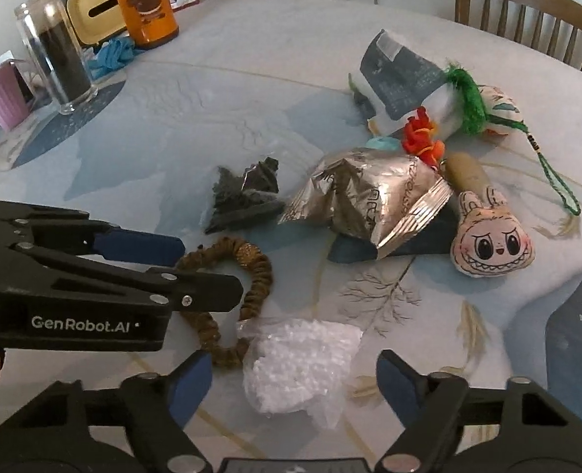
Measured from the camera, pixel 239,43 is 17.9 inches away.
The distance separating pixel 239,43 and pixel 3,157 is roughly 14.5 inches.
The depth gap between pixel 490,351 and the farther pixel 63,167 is 6.4 inches.
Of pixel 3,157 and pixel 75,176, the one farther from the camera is pixel 3,157.
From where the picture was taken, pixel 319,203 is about 8.1 inches away.
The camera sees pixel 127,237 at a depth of 7.7 inches.
